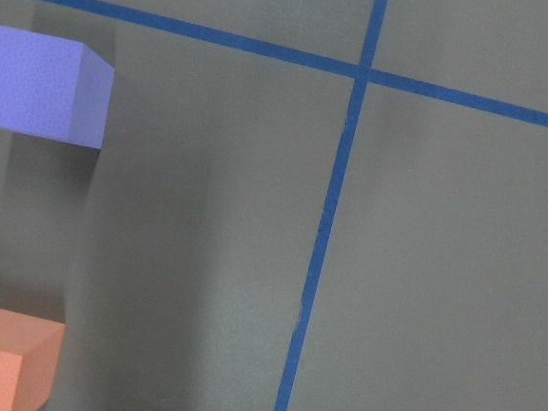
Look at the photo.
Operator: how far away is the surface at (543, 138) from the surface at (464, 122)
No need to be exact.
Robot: 6 cm
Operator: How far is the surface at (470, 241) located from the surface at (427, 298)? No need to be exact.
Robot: 6 cm
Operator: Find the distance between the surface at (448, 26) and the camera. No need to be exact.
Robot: 34 cm
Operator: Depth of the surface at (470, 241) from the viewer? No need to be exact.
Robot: 35 cm
